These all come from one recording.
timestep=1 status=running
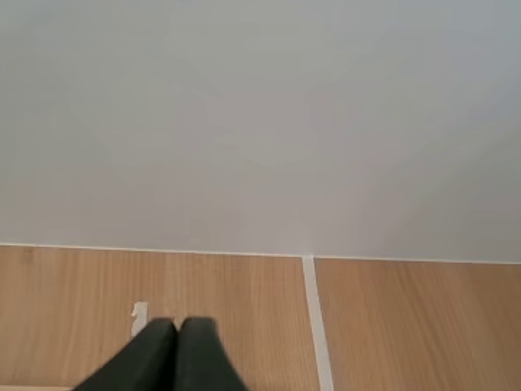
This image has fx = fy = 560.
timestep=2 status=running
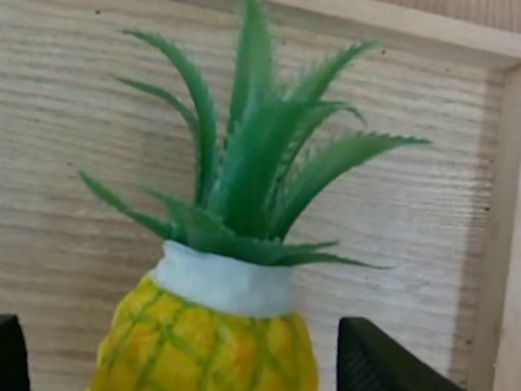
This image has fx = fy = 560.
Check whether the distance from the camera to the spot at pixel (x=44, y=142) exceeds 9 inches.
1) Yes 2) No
2)
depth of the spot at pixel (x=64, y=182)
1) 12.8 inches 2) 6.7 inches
2)
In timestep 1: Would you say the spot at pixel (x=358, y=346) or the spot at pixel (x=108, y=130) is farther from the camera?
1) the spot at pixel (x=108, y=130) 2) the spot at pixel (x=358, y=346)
2)
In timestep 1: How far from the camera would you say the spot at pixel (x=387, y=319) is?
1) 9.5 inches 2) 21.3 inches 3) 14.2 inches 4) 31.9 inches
2)
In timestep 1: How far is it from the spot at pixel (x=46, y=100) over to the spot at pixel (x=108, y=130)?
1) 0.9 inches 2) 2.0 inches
2)
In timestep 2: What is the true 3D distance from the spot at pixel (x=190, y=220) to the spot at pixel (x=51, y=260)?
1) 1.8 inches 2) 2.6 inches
2)
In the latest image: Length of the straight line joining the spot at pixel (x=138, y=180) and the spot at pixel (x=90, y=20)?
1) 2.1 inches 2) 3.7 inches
1)
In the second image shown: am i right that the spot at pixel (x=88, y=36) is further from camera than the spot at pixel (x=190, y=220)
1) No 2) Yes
2)
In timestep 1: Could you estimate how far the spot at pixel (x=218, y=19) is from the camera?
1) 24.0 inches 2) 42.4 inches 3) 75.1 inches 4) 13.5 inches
4)
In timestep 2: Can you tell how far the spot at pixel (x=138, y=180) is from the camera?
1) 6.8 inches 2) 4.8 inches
1)
